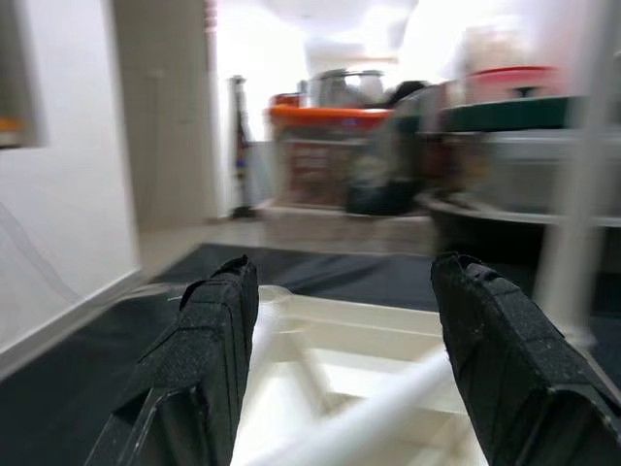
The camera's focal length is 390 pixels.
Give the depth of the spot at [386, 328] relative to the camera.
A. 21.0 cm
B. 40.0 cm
B
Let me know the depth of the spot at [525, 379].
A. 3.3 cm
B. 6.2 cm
B
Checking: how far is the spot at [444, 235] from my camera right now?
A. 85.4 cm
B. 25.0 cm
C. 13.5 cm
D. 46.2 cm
A
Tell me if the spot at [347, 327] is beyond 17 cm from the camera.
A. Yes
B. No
A
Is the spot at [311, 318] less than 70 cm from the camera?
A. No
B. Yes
B
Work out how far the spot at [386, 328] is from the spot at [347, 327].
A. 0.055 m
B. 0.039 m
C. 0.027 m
B
